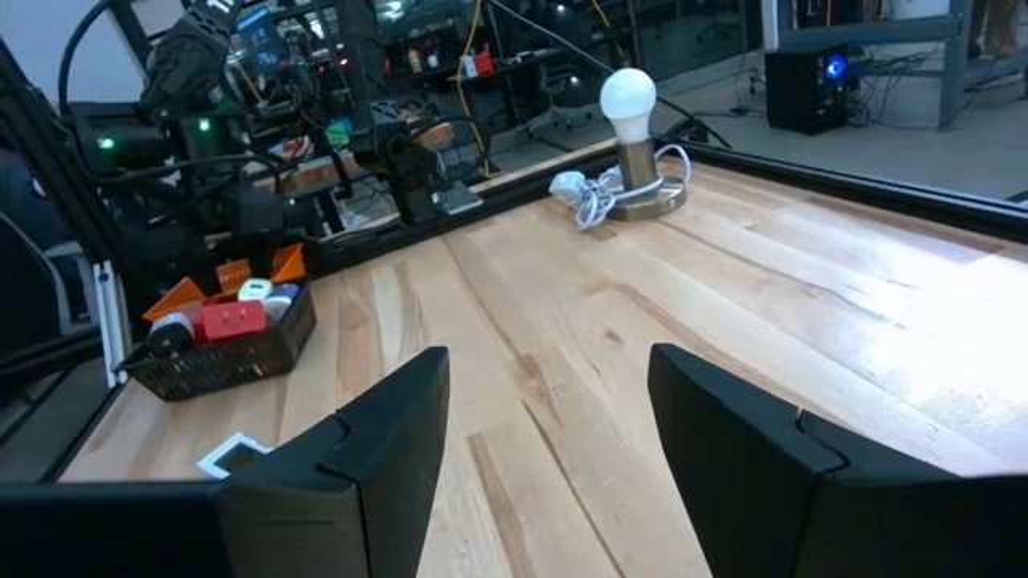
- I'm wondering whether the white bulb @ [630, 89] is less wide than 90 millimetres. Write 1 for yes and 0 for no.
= 1
